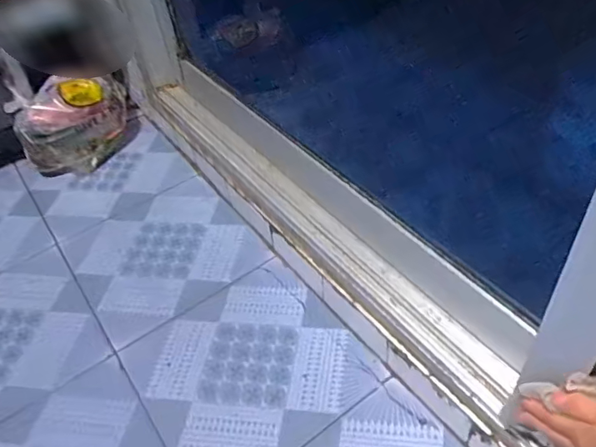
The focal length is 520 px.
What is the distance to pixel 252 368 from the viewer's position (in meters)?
0.762

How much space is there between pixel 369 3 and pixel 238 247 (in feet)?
2.611

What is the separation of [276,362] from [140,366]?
0.206 m

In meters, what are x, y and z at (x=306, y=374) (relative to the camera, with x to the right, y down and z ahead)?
(0.013, 0.217, 0.742)

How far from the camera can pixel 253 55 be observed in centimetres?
128.4

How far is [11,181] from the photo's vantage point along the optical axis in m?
1.158

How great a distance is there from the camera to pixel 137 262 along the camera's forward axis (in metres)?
0.935

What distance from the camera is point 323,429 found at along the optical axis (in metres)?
0.682

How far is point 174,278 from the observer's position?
35.16 inches

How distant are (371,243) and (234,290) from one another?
262 mm

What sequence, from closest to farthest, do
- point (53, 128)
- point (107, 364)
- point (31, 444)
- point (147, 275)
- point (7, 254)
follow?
point (31, 444) → point (107, 364) → point (147, 275) → point (7, 254) → point (53, 128)

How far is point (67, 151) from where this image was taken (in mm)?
1120

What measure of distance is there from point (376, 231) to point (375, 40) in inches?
30.16

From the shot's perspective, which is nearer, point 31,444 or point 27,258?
point 31,444

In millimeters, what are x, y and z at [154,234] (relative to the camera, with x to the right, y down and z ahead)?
(-267, 21, 986)

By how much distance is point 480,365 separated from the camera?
0.598 meters

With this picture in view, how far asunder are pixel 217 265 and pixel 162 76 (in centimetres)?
46.4

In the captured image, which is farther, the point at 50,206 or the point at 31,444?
the point at 50,206

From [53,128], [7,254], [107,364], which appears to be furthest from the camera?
[53,128]

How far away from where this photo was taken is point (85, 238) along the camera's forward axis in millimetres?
1003

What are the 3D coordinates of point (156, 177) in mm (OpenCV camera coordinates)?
(-304, -100, 1137)

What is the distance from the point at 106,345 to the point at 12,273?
0.269 m

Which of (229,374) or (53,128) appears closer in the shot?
(229,374)
